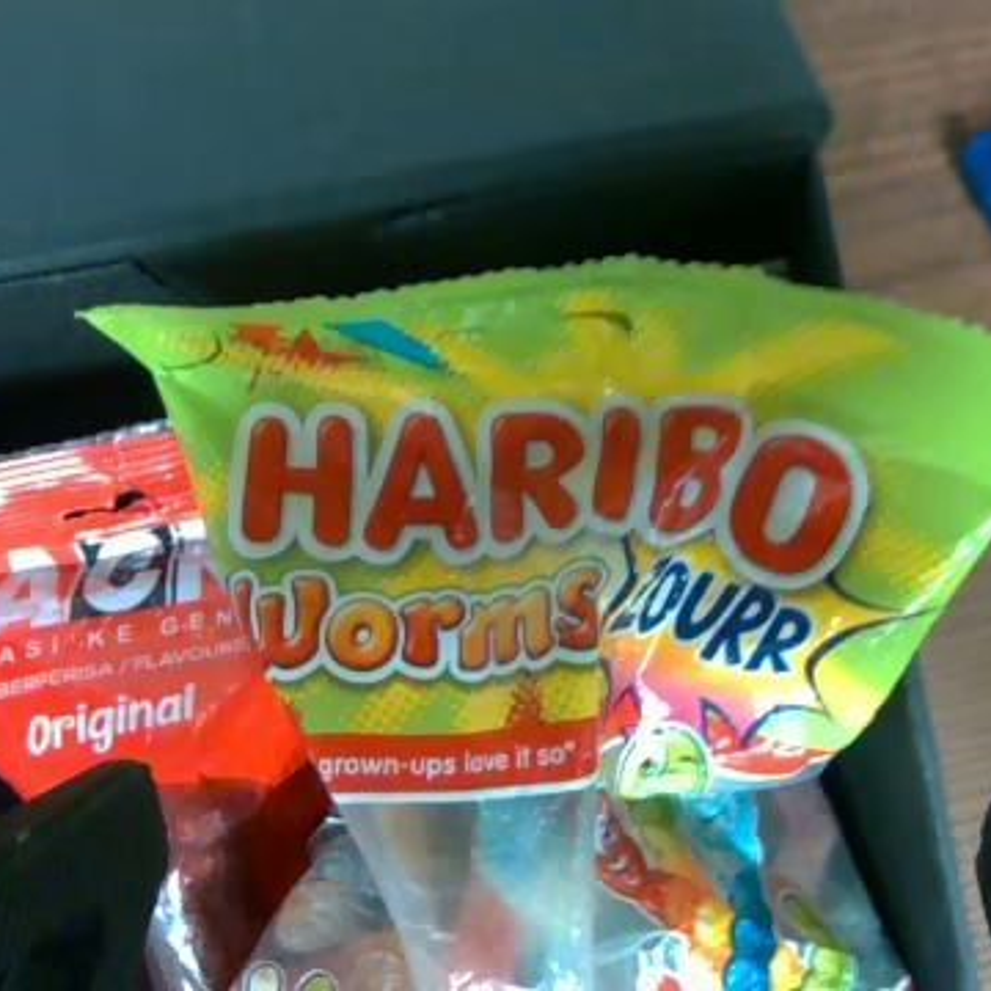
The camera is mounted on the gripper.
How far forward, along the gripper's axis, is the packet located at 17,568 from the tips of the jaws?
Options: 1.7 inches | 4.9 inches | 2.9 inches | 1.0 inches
2.9 inches
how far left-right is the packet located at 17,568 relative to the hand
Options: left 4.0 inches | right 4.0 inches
left 4.0 inches
